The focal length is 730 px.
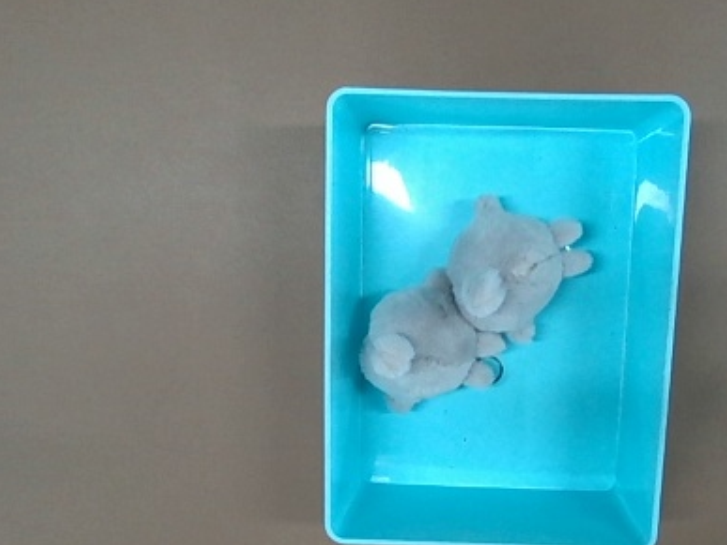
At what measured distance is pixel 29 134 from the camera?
0.637 meters

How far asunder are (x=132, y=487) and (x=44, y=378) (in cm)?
12.0

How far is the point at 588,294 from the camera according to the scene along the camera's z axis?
1.919 ft

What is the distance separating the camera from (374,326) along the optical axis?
54.1cm

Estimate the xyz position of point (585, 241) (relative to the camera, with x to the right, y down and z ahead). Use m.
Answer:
(0.181, -0.025, 0.582)

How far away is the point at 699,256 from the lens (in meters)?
0.570

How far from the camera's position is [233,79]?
0.612 metres

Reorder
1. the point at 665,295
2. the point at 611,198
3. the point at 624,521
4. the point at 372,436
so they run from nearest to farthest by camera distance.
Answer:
1. the point at 665,295
2. the point at 624,521
3. the point at 611,198
4. the point at 372,436

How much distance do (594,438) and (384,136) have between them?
0.306 metres

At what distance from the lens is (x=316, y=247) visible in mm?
612

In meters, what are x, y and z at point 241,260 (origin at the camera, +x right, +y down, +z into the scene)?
(-0.099, -0.009, 0.621)

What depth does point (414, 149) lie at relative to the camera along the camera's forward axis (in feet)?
1.955

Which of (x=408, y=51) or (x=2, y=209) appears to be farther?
(x=2, y=209)

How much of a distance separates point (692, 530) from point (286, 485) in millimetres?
355

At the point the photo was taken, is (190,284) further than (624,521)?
Yes

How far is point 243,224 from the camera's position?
0.619 m

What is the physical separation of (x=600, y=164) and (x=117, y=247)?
402 mm

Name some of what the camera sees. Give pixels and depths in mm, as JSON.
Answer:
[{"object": "plush toy", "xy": [449, 312], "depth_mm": 546}, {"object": "blue container", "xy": [654, 316], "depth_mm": 514}]
